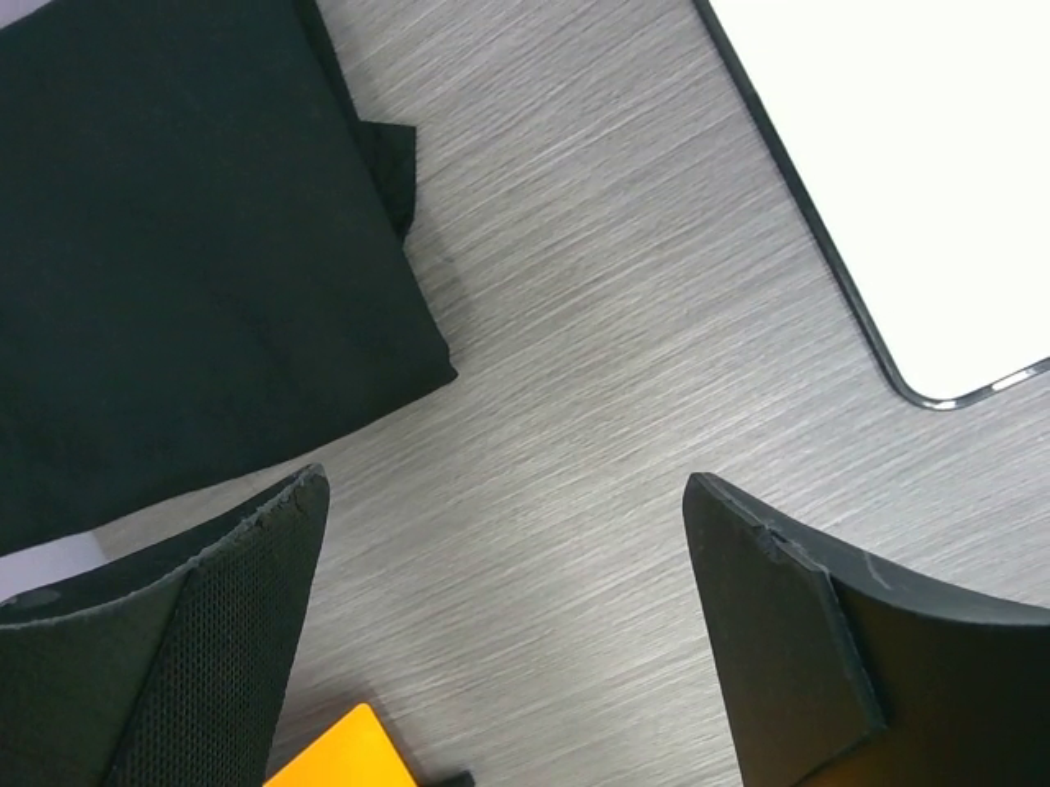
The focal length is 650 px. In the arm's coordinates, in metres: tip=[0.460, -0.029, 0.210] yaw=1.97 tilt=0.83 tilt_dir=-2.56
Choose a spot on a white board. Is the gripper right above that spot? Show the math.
White board: at (909, 107)
Where the gripper would land: (588, 408)
Offset right in the picture ~ 0.148 m
Offset up in the picture ~ 0.143 m
Picture right, in the arm's axes = (cos(yaw), sin(yaw)) = (cos(1.97), sin(1.97)) = (-0.389, 0.921)
Picture up, in the arm's axes = (-sin(yaw), cos(yaw)) = (-0.921, -0.389)
Move = offset right * picture right + offset up * picture up = 0.148 * (-0.389, 0.921) + 0.143 * (-0.921, -0.389) = (-0.189, 0.081) m
New position = tip + move = (0.460, -0.029) + (-0.189, 0.081) = (0.271, 0.052) m
Distance to move = sqrt((-0.189)**2 + 0.081**2) = 0.206 m
Lined up (within 0.02 m)? 0.206 >= 0.02, so no
